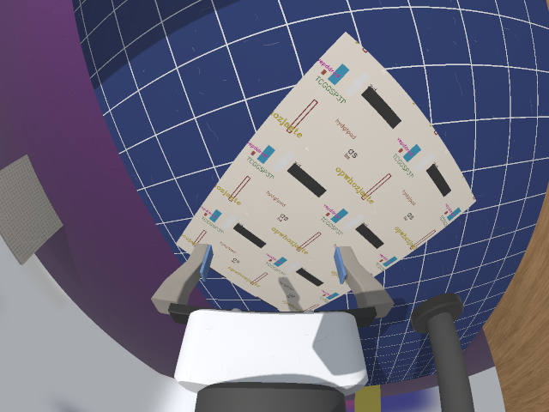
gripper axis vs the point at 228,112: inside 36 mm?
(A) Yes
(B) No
B
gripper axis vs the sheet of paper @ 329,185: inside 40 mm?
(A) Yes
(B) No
B
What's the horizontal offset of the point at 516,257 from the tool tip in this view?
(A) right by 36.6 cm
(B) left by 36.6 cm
A
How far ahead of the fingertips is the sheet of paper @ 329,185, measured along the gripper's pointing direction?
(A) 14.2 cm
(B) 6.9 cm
B
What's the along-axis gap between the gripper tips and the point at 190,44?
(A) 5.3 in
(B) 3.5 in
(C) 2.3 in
B
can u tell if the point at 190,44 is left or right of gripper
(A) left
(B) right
A
